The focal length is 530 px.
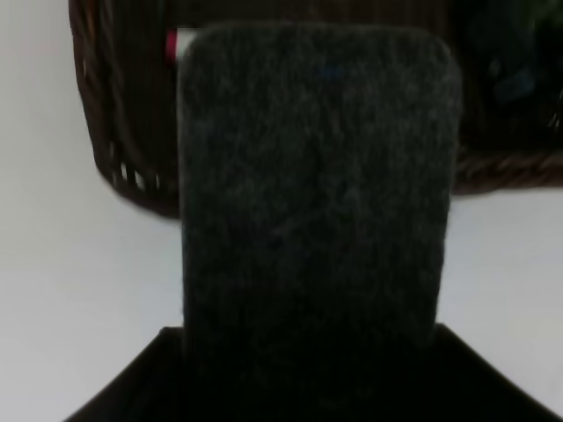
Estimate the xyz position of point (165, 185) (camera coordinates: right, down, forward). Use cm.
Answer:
(-4.8, -1.0, 22.2)

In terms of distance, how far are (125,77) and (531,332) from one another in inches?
12.02

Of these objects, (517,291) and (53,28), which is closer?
(53,28)

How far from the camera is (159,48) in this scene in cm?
29.3

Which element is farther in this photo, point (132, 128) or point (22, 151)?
point (22, 151)

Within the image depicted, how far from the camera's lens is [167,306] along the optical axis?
12.41 inches

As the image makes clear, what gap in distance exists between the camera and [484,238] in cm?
35.3

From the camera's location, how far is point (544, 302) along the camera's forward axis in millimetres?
365

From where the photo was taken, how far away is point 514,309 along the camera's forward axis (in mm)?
360

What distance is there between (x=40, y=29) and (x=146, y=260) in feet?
0.453

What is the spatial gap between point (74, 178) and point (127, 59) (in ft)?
0.312

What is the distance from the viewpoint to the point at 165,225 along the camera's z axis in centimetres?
31.2

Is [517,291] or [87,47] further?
[517,291]

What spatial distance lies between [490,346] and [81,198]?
0.275m

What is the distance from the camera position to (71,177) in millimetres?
299

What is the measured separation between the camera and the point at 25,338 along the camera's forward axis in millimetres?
300

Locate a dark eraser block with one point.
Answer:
(317,176)

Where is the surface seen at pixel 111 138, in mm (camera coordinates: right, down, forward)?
(-67, -28, 212)
